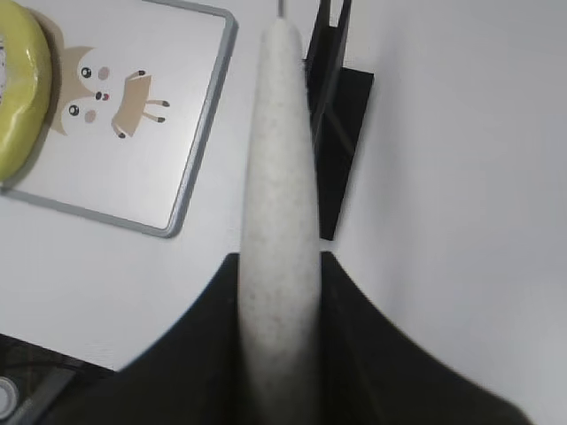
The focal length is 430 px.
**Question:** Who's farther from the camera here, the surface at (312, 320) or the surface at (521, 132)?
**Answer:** surface at (521, 132)

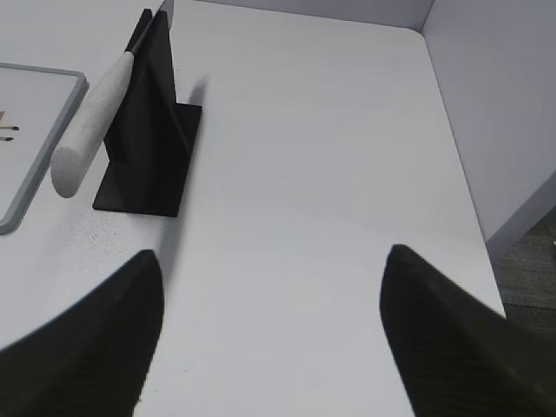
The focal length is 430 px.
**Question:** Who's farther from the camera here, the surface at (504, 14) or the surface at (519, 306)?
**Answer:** surface at (519, 306)

